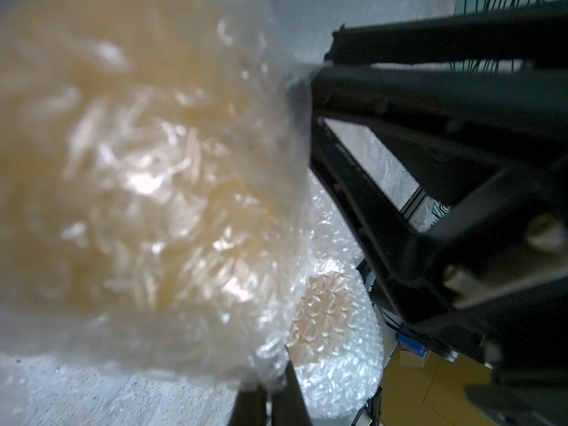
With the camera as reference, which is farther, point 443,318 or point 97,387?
point 97,387

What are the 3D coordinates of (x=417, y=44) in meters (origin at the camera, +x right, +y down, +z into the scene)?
(0.046, -0.055, 0.087)

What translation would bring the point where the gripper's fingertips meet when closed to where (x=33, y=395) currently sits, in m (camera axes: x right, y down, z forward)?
(-0.109, 0.028, 0.006)

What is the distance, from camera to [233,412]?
0.207ft

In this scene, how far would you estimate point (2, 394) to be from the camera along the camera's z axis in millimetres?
93

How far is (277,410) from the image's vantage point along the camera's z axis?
64 millimetres

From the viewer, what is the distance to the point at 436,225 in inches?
3.13

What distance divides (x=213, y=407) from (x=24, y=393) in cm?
13.8

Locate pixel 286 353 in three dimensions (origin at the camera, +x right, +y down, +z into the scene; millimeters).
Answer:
(0, 47, 86)

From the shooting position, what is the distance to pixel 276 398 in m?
0.068

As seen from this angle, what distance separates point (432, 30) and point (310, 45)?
0.101 meters

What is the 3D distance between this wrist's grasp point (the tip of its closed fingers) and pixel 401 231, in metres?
0.066

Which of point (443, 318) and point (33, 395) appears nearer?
point (443, 318)

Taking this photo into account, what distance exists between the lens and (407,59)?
9.2cm

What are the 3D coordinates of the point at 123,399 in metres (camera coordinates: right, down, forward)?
(-0.097, 0.105, 0.135)

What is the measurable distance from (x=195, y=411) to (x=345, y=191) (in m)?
0.206

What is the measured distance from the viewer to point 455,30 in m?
0.080

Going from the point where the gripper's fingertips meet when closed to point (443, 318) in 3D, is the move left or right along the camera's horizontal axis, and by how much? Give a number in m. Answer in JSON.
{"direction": "right", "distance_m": 0.055}

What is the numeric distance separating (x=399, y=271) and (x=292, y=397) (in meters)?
0.048

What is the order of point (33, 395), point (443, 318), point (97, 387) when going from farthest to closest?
point (97, 387) > point (33, 395) > point (443, 318)

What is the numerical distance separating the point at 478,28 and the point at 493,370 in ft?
0.311

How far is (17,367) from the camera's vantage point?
0.094 meters

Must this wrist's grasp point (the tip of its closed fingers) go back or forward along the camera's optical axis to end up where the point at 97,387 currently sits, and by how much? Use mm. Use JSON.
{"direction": "forward", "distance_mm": 27}

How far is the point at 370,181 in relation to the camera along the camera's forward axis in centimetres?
8.3

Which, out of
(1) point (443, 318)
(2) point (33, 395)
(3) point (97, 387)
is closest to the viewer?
(1) point (443, 318)
